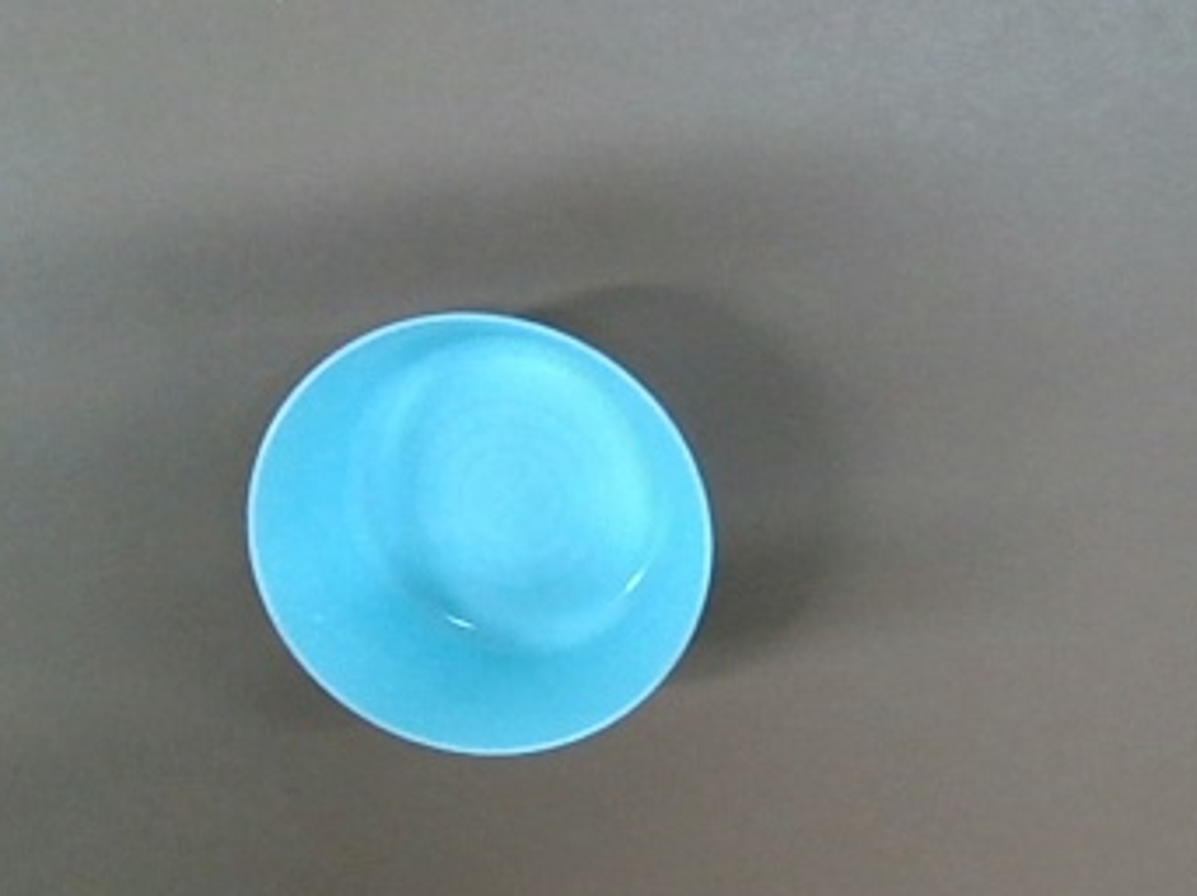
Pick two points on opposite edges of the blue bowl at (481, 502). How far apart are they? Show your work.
Physical size ≈ 12.0 cm
Edges: (272, 431), (688, 639)
Size in the image = √((688 - 272)² + (639 - 431)²) = 465 px
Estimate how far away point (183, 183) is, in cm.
36.9
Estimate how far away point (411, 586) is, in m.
0.396
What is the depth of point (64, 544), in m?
0.400
